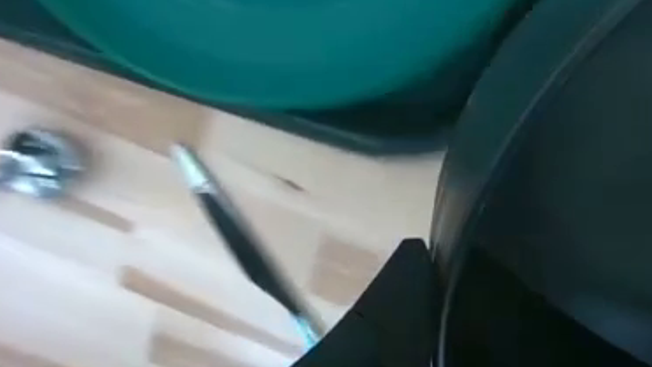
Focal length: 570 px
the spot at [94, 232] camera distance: 33 centimeters
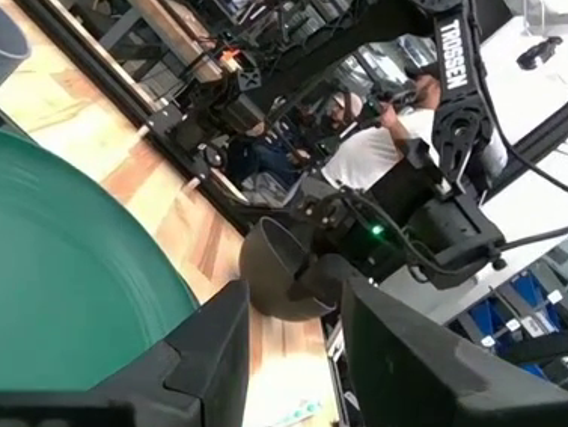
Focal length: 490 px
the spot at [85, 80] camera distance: 72 centimeters
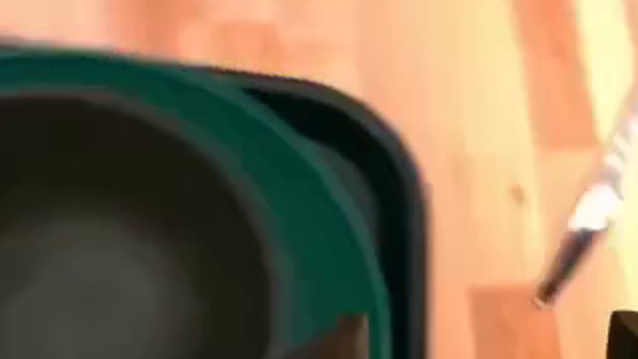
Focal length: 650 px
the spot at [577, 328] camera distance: 32 centimeters
